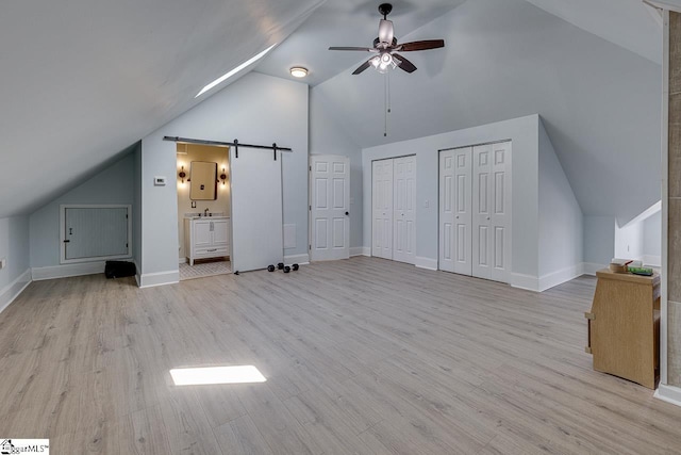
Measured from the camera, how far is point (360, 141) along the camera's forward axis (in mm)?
6809

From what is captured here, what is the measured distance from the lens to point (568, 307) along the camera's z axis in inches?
140

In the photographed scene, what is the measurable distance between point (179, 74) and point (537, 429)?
3.06 m

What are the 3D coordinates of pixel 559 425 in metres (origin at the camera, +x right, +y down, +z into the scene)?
(1.13, 1.02, 1.66)

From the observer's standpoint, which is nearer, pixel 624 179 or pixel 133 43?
pixel 133 43

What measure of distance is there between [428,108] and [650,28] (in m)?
2.92

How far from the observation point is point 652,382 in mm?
1973

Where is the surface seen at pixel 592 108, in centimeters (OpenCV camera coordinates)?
(285, -135, 365)

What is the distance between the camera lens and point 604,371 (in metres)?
2.18

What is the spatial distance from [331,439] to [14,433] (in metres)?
1.57

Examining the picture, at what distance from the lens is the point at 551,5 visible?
2.69 m

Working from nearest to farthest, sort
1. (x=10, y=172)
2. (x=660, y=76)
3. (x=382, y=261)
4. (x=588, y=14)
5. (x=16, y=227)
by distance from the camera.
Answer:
(x=10, y=172)
(x=588, y=14)
(x=660, y=76)
(x=16, y=227)
(x=382, y=261)

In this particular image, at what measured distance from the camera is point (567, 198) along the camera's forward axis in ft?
15.6

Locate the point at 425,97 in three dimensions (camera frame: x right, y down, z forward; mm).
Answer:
(1274, -1955, 4844)

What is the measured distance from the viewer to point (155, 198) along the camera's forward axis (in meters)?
4.51

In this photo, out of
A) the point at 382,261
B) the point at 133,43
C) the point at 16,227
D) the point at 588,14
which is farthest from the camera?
the point at 382,261

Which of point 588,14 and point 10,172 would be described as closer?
point 10,172

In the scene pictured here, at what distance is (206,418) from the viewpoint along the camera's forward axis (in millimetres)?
1735

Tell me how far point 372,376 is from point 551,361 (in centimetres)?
134

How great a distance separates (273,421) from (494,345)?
1824mm

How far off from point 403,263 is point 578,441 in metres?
4.63

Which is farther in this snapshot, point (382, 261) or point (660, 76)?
point (382, 261)

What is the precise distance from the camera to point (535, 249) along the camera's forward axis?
423 cm
